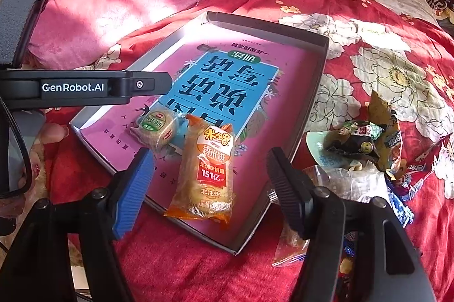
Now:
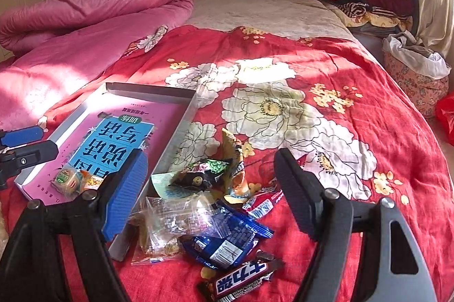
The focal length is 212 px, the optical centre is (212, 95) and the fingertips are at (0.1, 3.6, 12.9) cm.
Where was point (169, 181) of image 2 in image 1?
[323, 144]
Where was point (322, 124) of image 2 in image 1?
[445, 108]
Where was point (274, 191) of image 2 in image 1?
[425, 171]
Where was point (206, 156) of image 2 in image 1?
[350, 117]
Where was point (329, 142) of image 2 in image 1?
[452, 129]
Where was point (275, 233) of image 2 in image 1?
[415, 219]
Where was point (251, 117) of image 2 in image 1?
[383, 82]
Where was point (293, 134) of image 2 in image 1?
[425, 111]
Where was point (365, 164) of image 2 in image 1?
out of view
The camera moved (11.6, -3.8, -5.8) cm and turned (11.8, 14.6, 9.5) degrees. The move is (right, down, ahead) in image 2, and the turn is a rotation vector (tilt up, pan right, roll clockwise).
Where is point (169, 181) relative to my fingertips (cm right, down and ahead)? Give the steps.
Match in image 1: (323, 144)
Lens distortion: too large to triangulate
Depth ≈ 23.9 cm
Right of the camera ≈ -5.1 cm
Down from the camera ≈ 10.5 cm
From the fingertips = (right, down, depth) - fingertips = (-5.1, 10.5, 23.9) - (0.1, 3.6, 12.9) = (-5.2, 6.9, 11.0) cm
Between the fingers? no
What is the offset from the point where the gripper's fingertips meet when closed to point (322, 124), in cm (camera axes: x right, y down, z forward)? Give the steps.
Match in image 1: (445, 108)
Lens distortion: too large to triangulate
Depth ≈ 29.0 cm
Right of the camera ≈ 16.8 cm
Down from the camera ≈ 4.4 cm
From the fingertips = (right, down, depth) - fingertips = (16.8, 4.4, 29.0) - (0.1, 3.6, 12.9) = (16.7, 0.8, 16.1) cm
Between the fingers? no
